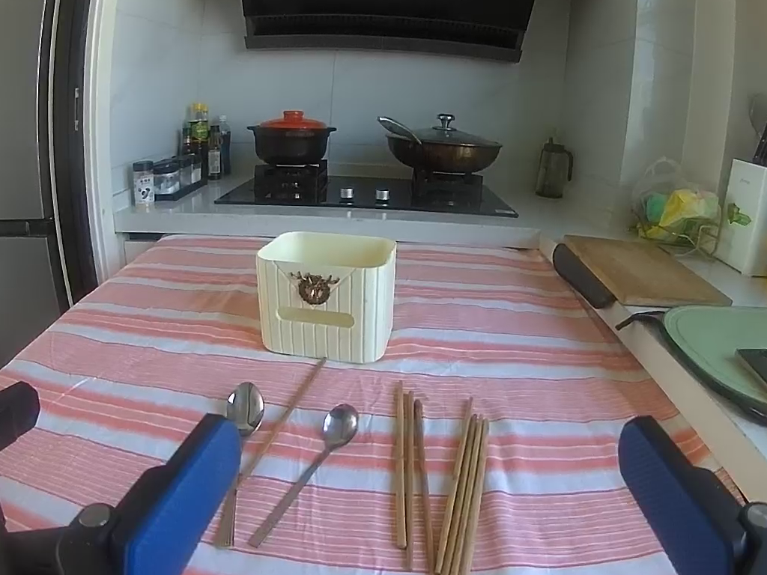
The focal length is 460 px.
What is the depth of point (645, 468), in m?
0.09
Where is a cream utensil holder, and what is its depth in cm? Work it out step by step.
Location: (324, 287)
Opposite edges: (258, 293), (393, 301)
Apparent size = √((393 - 258)² + (301 - 293)²) = 135 px
Physical size ≈ 16.4 cm
Distance = focal length × physical size / apparent size = 460 × 16.4 / 135 = 55.9 cm
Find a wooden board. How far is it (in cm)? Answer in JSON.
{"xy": [637, 271], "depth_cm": 72.3}
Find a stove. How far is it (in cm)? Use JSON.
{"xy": [275, 183], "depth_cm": 117.2}
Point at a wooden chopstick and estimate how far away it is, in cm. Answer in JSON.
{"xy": [482, 433], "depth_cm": 43.9}
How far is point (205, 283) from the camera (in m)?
0.72
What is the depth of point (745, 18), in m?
0.77
